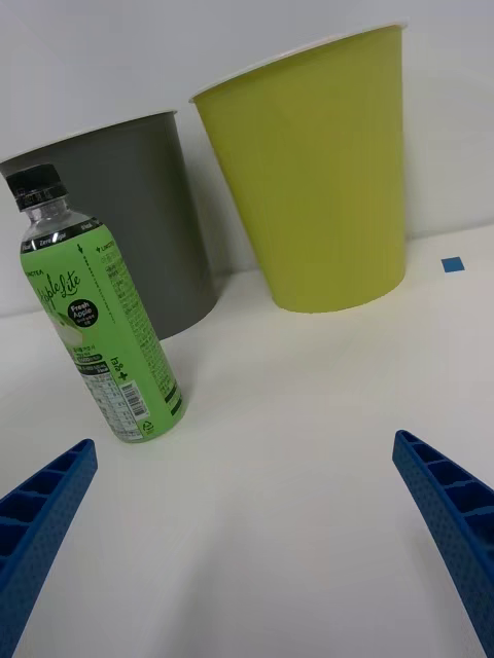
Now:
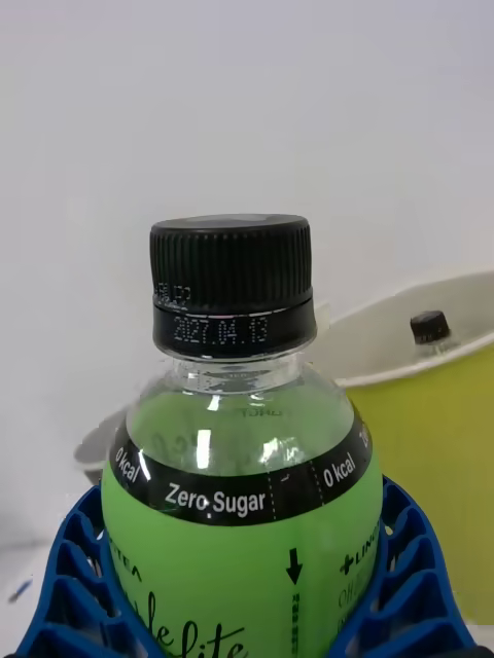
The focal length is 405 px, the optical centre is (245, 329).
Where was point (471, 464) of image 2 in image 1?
[315, 157]
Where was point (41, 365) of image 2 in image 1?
out of view
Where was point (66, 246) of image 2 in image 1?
out of view
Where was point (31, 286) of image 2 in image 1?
out of view
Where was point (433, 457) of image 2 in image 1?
[289, 149]
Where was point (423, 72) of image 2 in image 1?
out of view
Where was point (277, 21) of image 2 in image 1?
out of view
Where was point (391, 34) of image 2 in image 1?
out of view
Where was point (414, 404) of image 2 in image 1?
[277, 94]
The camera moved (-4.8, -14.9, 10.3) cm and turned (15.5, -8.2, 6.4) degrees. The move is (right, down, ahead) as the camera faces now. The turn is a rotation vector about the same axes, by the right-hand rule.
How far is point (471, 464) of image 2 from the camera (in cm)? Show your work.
Same point in image 1: (315, 157)
Lens distortion: small
Without the rotation = (315, 157) rotated by (-15.5, 8.2, -6.4) degrees = (356, 263)
Disparity in y = 263 − 464 = -201 px
Pixels from centre = 263 − 329 = -66 px
Depth = (focal length × move down − pixels from centre × move ahead) ÷ disparity = (405 × (-14.9) − (-66) × 10.3) ÷ (-201) = (-6034.5 − (-679.8)) ÷ (-201) = -5354.7 ÷ (-201) = 26.6 cm
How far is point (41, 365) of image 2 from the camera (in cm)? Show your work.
Same point in image 1: out of view, so can't triangulate
Depth by eye ≈ 57.4 cm
